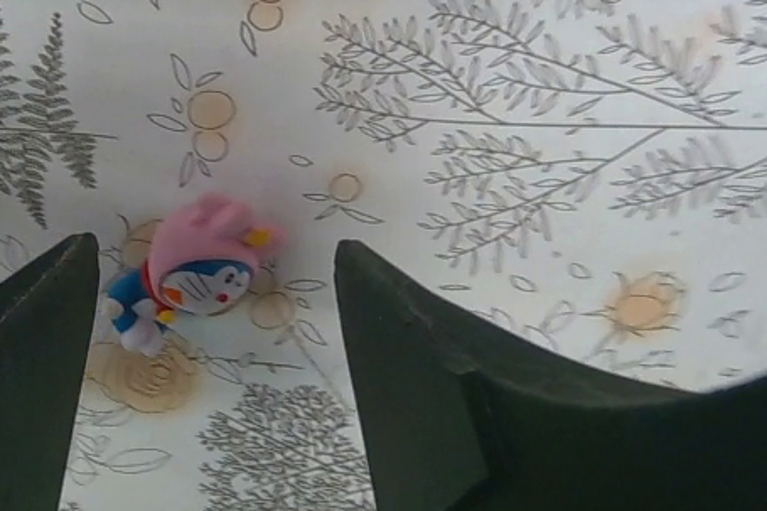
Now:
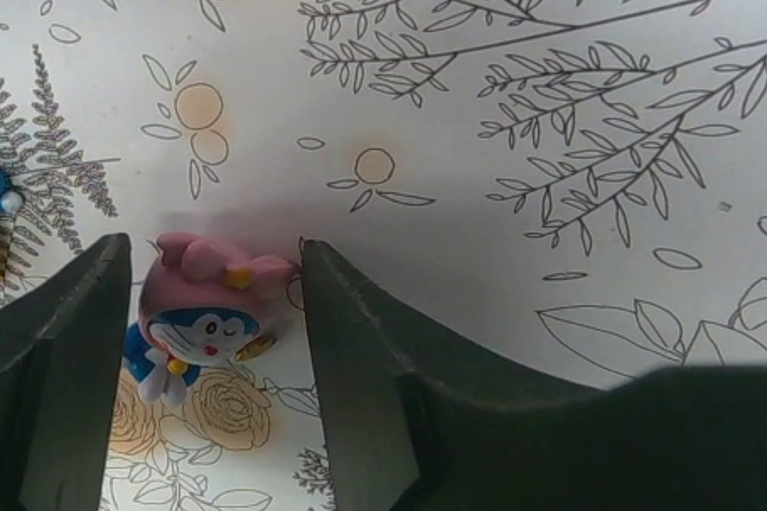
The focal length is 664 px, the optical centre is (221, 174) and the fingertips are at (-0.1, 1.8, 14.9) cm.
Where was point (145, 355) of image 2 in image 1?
[132, 307]
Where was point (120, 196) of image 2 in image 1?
[104, 171]
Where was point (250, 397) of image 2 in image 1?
[178, 364]
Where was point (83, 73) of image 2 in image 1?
[102, 53]
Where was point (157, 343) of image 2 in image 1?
[165, 292]
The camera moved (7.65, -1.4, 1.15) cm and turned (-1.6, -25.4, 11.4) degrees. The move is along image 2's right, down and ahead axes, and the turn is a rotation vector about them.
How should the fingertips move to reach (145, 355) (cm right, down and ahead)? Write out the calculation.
Same point in image 1: (132, 307)
Lens distortion: small
Without the rotation = (132, 307) rotated by (1.6, 25.4, -11.4) degrees = (460, 279)
Shift in x = 460 - 145 = 315 px
Pixels from centre = 460 - 221 = 239 px
Depth = (focal length × move right - pixels from centre × move ahead) / shift = (664 × 7.65 - 239 × 1.15) / 315 = (5079.6 - 274.85) / 315 = 4804.75 / 315 = 15.3 cm
Right of the camera = (x - centre x) × depth / focal length = (145 - 221) × 15.3 / 664 = -1.8 cm
Down from the camera = (y - centre y) × depth / focal length = (355 - 174) × 15.3 / 664 = 4.2 cm
Offset = (right, down, depth) - fingertips = (-1.8, 4.2, 15.3) - (-0.1, 1.8, 14.9) = (-1.7, 2.4, 0.4) cm
Would closing now pinch that exact spot? maybe
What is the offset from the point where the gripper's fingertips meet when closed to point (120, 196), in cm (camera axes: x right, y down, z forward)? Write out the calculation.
Same point in image 1: (104, 171)
Lens distortion: small
Without the rotation = (104, 171) rotated by (1.6, 25.4, -11.4) degrees = (402, 146)
Shift in x = 402 - 120 = 282 px
Pixels from centre = 402 - 221 = 181 px
Depth = (focal length × move right - pixels from centre × move ahead) / shift = (664 × 7.65 - 181 × 1.15) / 282 = (5079.6 - 208.15) / 282 = 4871.45 / 282 = 17.3 cm
Right of the camera = (x - centre x) × depth / focal length = (120 - 221) × 17.3 / 664 = -2.6 cm
Down from the camera = (y - centre y) × depth / focal length = (196 - 174) × 17.3 / 664 = 0.6 cm
Offset = (right, down, depth) - fingertips = (-2.6, 0.6, 17.3) - (-0.1, 1.8, 14.9) = (-2.5, -1.2, 2.4) cm
Would closing now pinch that exact spot? no
